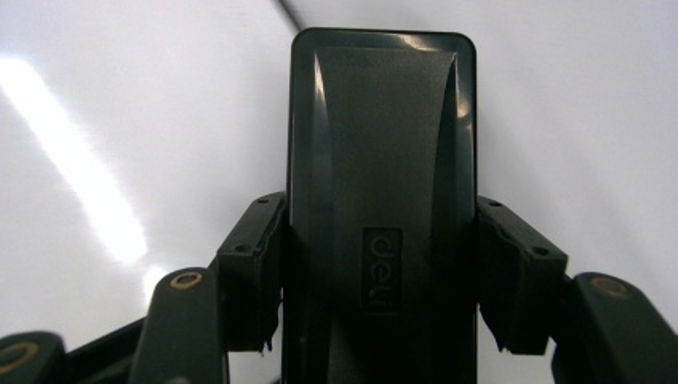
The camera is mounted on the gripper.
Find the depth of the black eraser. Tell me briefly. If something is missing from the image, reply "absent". The camera is separated from the black eraser by 0.079 meters.
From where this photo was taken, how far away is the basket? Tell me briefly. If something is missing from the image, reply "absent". absent
